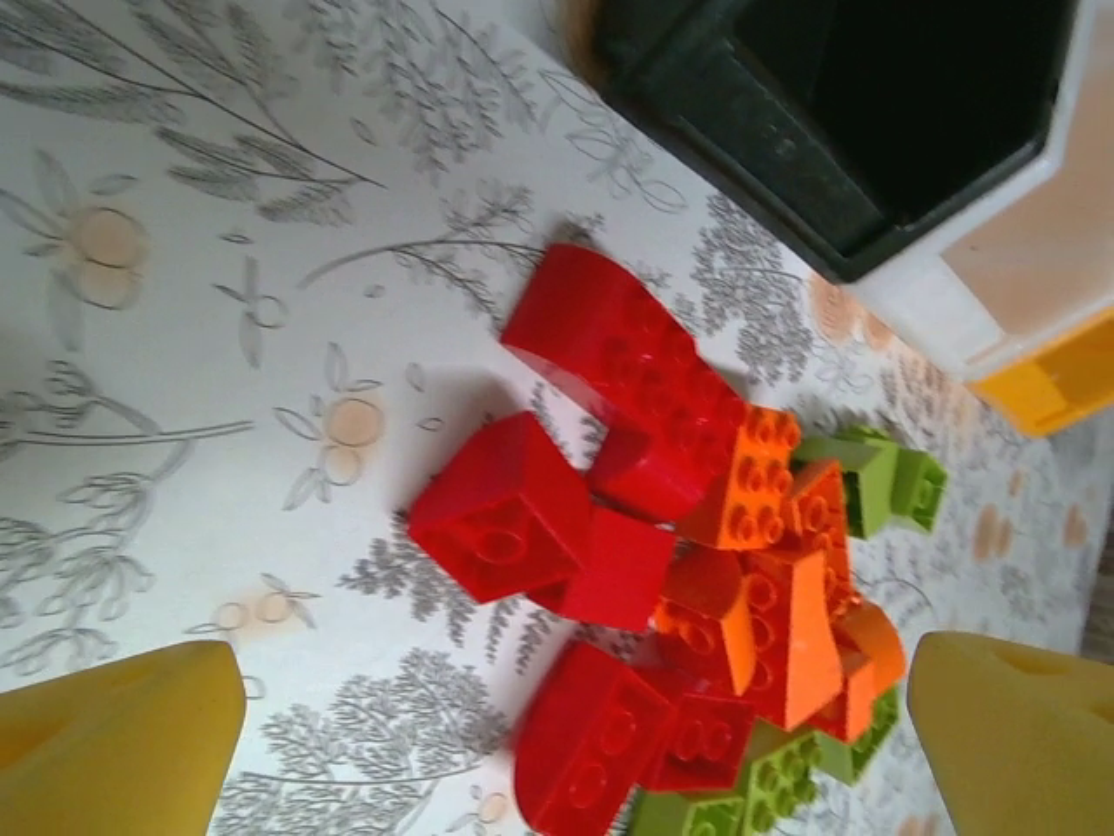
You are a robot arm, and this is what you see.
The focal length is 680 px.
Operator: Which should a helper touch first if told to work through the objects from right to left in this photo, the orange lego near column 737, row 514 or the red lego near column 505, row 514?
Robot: the orange lego
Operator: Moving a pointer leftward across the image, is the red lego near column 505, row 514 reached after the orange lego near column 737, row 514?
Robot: yes
